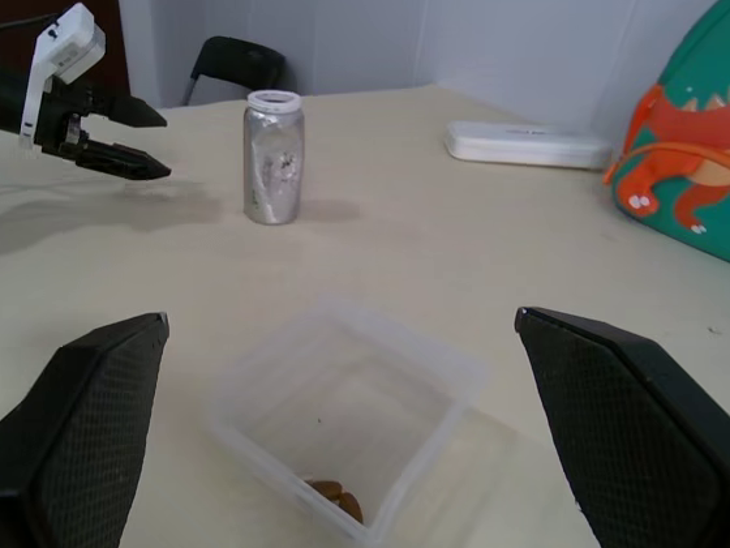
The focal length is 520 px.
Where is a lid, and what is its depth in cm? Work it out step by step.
Position in the image: (267, 101)
Edge pixels: (248, 101), (300, 101)
Size in pixels = 300 - 248 = 52 px
Real size ≈ 4.1 cm
Depth = focal length * real size / size in pixels = 520 * 4.1 / 52 = 41.0 cm
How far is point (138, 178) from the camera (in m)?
0.436
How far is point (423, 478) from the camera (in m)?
0.260
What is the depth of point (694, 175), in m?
0.447
